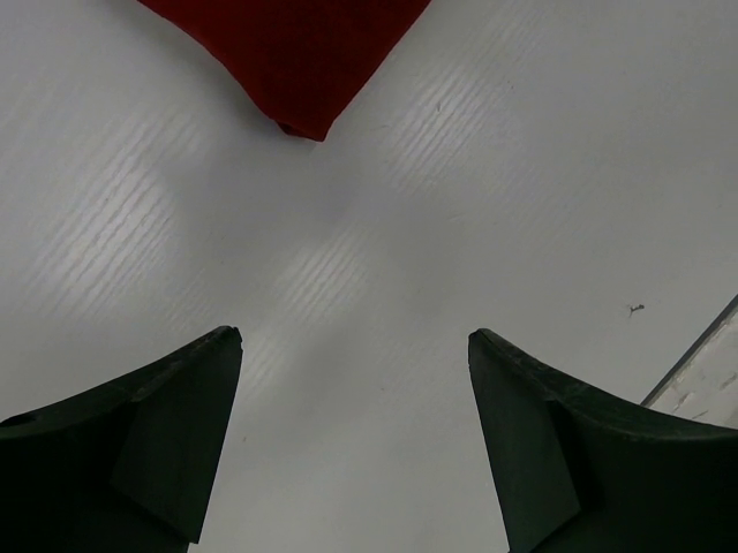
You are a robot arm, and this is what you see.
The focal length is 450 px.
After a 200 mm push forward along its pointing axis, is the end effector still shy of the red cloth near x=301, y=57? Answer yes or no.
No.
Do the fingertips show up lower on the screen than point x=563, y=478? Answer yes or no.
No.
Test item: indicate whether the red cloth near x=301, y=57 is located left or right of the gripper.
Left.
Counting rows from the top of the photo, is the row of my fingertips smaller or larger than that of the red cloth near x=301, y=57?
Larger.
